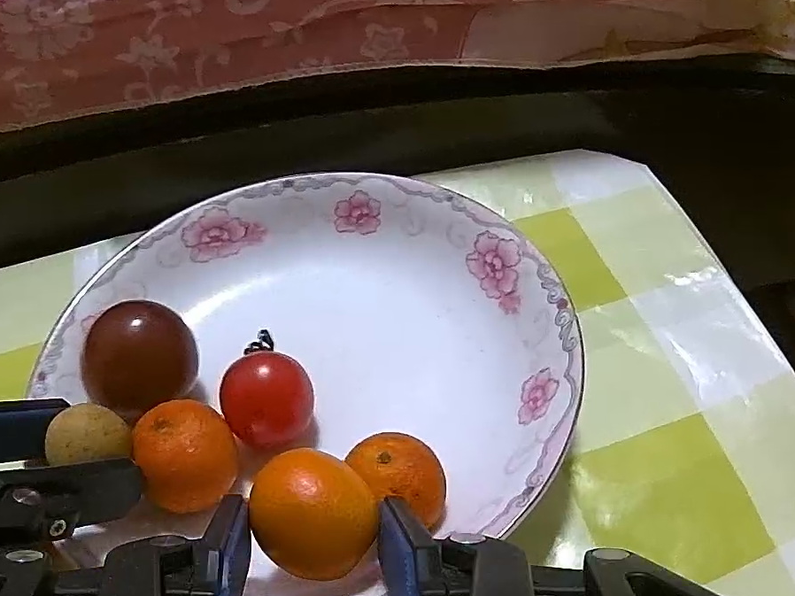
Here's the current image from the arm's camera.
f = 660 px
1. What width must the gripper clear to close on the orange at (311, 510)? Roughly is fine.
Probably around 3 cm.
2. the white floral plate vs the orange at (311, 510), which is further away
The white floral plate is the more distant one.
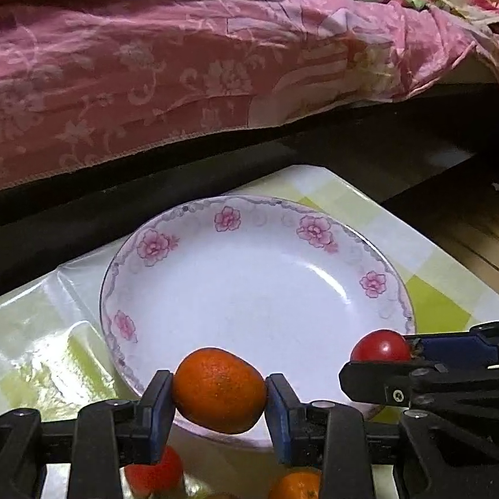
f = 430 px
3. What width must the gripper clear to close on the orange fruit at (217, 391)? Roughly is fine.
Probably around 3 cm.
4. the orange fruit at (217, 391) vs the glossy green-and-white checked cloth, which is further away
The glossy green-and-white checked cloth is the more distant one.
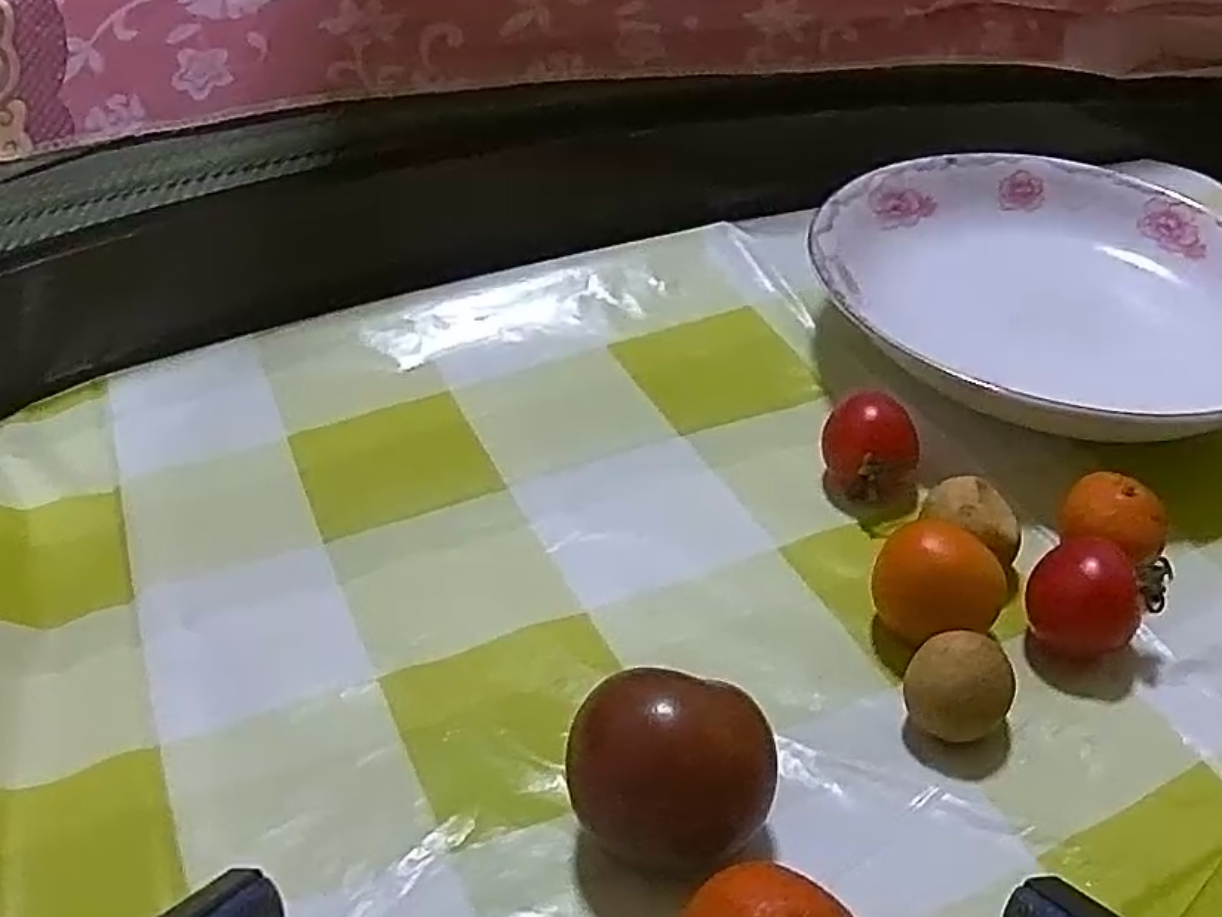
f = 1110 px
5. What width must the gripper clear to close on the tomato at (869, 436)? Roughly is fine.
Probably around 3 cm.
